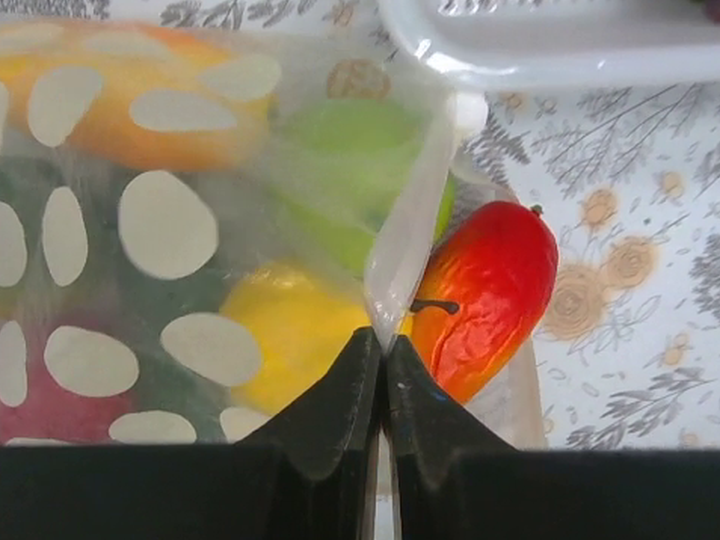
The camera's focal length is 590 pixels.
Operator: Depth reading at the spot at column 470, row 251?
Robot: It's 24.9 centimeters away.
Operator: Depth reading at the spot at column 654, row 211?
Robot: It's 33.1 centimeters away.
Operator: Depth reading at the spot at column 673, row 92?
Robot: It's 31.8 centimeters away.
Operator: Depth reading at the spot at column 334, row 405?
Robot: It's 9.4 centimeters away.
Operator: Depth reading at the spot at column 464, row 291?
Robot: It's 24.3 centimeters away.
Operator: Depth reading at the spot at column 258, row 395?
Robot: It's 19.8 centimeters away.
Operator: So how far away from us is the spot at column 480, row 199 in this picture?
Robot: 30.1 centimeters.
